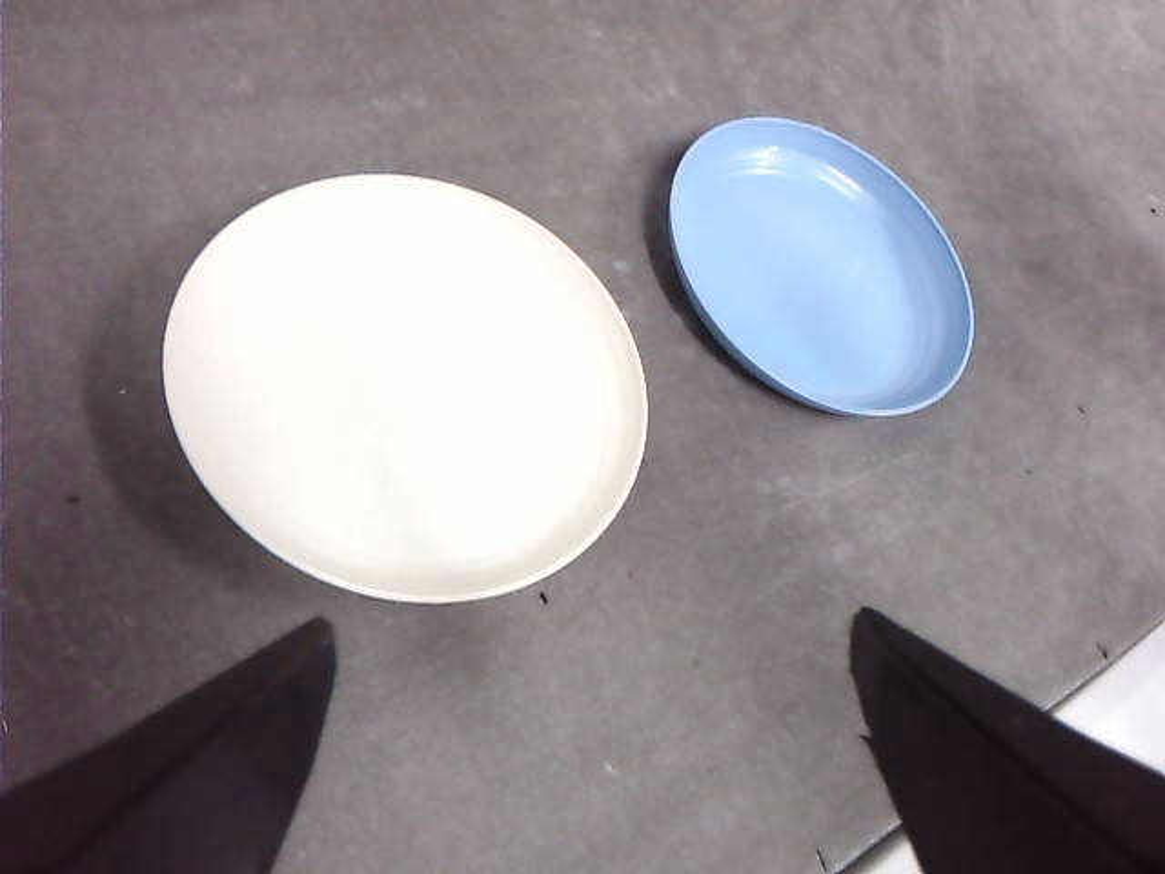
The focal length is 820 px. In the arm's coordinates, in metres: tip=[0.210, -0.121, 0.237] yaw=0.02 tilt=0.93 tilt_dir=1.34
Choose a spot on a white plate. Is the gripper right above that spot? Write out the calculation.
White plate: at (403, 383)
Where the gripper would land: (412, 813)
Offset right in the image ≈ -0.025 m
Offset up in the image ≈ 0.174 m
Image right, in the arm's axes = (cos(yaw), sin(yaw)) = (cos(0.02), sin(0.02)) = (1.000, 0.020)
Image up, in the arm's axes = (-sin(yaw), cos(yaw)) = (-0.020, 1.000)
Move = offset right × image right + offset up × image up = -0.025 × (1.000, 0.020) + 0.174 × (-0.020, 1.000) = (-0.028, 0.173) m
Target = tip + move = (0.210, -0.121) + (-0.028, 0.173) = (0.182, 0.052) m
Length of the move = √((-0.028)² + 0.173²) = 0.175 m
Lined up (within 0.02 m)? 0.175 ≥ 0.02, so no
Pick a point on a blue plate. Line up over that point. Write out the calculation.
Blue plate: at (821, 264)
Where the gripper would land: (412, 813)
Offset right in the image ≈ 0.211 m
Offset up in the image ≈ 0.310 m
Image right, in the arm's axes = (cos(yaw), sin(yaw)) = (cos(0.02), sin(0.02)) = (1.000, 0.020)
Image up, in the arm's axes = (-sin(yaw), cos(yaw)) = (-0.020, 1.000)
Move = offset right × image right + offset up × image up = 0.211 × (1.000, 0.020) + 0.310 × (-0.020, 1.000) = (0.205, 0.314) m
Target = tip + move = (0.210, -0.121) + (0.205, 0.314) = (0.415, 0.193) m
Length of the move = √(0.205² + 0.314²) = 0.375 m
Lined up already (within 0.02 m)? 0.375 ≥ 0.02, so no
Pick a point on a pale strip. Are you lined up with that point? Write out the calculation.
Pale strip: at (1093, 701)
Where the gripper would land: (412, 813)
Offset right in the image ≈ 0.352 m
Offset up in the image ≈ 0.066 m
Image right, in the arm's axes = (cos(yaw), sin(yaw)) = (cos(0.02), sin(0.02)) = (1.000, 0.020)
Image up, in the arm's axes = (-sin(yaw), cos(yaw)) = (-0.020, 1.000)
Move = offset right × image right + offset up × image up = 0.352 × (1.000, 0.020) + 0.066 × (-0.020, 1.000) = (0.351, 0.073) m
Target = tip + move = (0.210, -0.121) + (0.351, 0.073) = (0.561, -0.048) m
Length of the move = √(0.351² + 0.073²) = 0.359 m
Lined up (within 0.02 m)? 0.359 ≥ 0.02, so no
